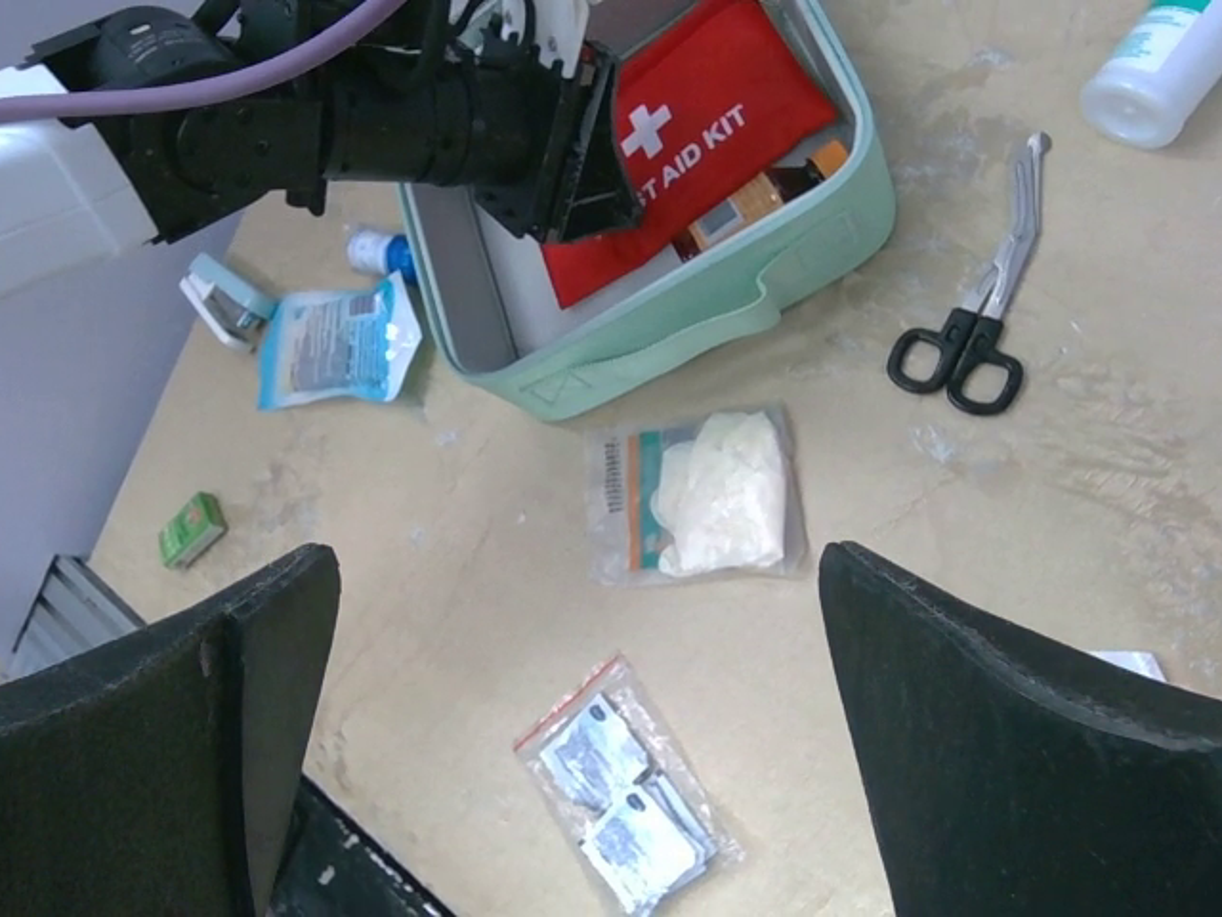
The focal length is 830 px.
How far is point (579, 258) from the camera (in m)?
0.511
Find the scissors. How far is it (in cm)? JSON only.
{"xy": [967, 339], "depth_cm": 40.9}
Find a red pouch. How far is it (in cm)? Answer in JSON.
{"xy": [720, 100], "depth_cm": 47.4}
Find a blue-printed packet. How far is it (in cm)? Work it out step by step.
Pixel: (342, 339)
Opposite edges: (334, 291), (341, 396)
Span in pixels = √((341 - 334)² + (396 - 291)²) = 105 px
Real span ≈ 8.2 cm
Distance = focal length × real span / span in pixels = 830 × 8.2 / 105 = 64.8 cm
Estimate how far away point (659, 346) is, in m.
0.437
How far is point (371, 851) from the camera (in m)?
0.521
